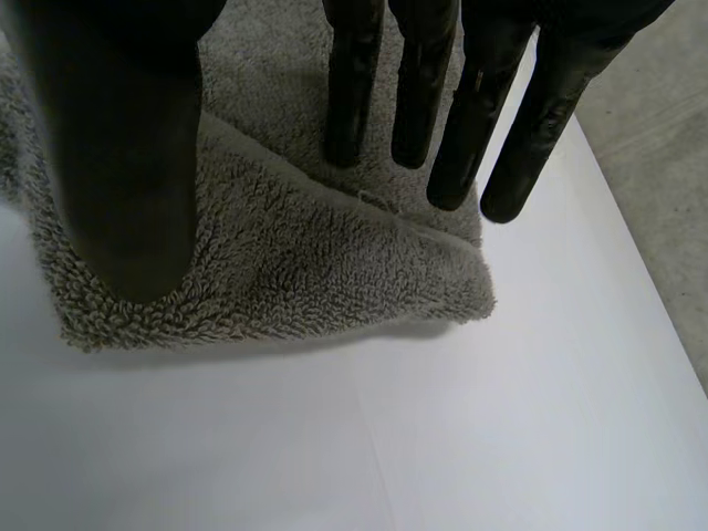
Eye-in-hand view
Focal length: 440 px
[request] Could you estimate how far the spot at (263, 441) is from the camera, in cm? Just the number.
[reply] 14
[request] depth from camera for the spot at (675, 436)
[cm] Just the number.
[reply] 40
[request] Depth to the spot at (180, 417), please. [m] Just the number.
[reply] 0.13
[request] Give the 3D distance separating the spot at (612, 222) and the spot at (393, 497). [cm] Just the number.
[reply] 50
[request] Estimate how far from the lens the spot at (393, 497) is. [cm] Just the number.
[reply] 16
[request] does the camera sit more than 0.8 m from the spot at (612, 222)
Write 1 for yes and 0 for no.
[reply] 0
